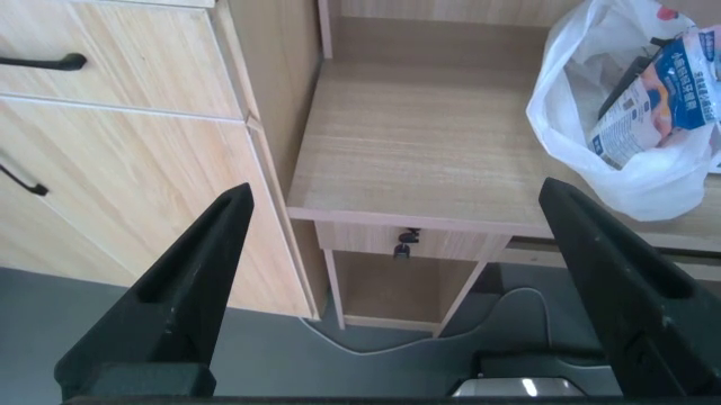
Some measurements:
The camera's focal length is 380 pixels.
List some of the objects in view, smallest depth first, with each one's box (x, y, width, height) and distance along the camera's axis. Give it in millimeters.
- light wooden cabinet: [0, 0, 328, 318]; 459 mm
- light wooden cabinet: [287, 0, 434, 335]; 534 mm
- white plastic bag: [526, 0, 187, 220]; 615 mm

